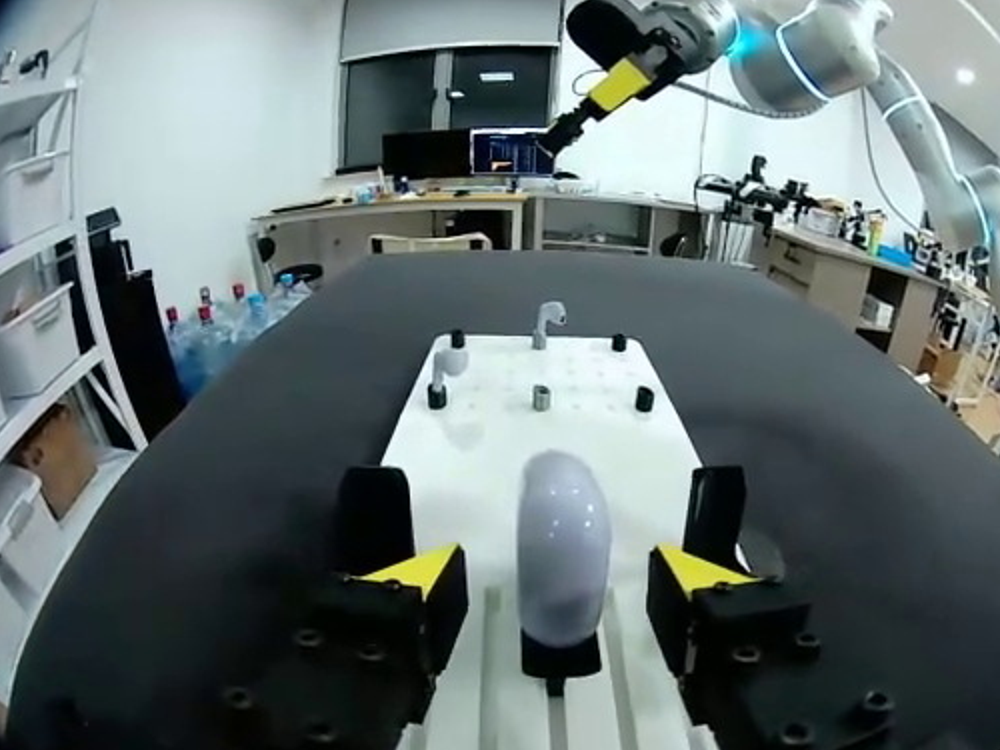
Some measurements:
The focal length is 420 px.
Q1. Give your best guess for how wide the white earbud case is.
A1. about 2.2 cm

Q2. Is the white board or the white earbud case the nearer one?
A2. the white earbud case

